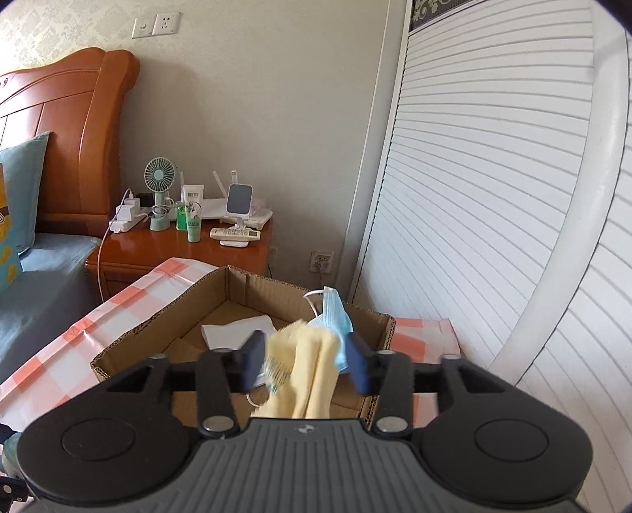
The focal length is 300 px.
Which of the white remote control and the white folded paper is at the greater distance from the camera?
white remote control
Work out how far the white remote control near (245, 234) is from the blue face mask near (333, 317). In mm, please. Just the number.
492
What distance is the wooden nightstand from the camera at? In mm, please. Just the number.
640
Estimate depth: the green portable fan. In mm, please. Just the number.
729
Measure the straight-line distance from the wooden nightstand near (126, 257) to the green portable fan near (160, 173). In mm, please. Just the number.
260
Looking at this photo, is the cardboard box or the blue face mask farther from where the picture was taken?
cardboard box
